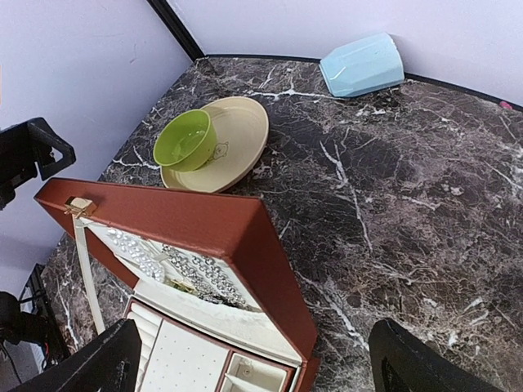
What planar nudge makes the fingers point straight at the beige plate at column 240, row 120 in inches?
left 1.0 inches; up 0.2 inches

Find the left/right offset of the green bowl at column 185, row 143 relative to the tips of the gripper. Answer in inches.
left 4.8 inches

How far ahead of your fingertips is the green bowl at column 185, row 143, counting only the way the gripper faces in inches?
16.0 inches

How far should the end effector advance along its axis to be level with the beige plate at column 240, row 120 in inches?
15.8 inches

